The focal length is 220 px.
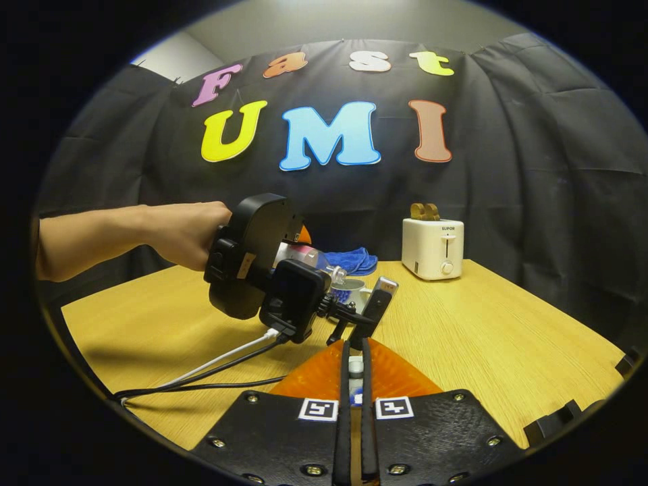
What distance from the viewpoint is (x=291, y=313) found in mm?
167

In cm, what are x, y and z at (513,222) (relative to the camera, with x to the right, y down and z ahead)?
(67.3, -9.3, 54.8)

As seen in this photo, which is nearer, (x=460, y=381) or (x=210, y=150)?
(x=460, y=381)

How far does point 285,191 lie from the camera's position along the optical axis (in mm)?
731

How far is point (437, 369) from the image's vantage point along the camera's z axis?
177mm

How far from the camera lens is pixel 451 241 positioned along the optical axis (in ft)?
1.484

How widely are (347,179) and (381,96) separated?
426mm

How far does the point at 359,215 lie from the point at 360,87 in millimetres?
603

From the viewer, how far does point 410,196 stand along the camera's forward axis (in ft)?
2.241

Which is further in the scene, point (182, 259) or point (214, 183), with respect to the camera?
point (214, 183)

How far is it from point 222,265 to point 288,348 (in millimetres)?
175

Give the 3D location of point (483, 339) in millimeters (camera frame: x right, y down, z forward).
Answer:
(215, 153, 207)

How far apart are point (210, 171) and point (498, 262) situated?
3.888 feet

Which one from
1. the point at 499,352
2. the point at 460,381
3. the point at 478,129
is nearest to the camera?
the point at 460,381

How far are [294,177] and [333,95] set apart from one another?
41.6 centimetres

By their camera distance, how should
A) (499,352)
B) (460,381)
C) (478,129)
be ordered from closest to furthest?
1. (460,381)
2. (499,352)
3. (478,129)

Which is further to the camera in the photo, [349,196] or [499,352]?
[349,196]

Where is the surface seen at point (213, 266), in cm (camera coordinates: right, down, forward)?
(-8.8, 2.0, 15.4)

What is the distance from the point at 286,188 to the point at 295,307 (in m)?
0.635

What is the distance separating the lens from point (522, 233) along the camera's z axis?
0.525 metres

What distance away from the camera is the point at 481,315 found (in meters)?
0.272

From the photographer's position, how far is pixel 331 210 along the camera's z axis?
0.724 meters

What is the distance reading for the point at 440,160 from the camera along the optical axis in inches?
25.48
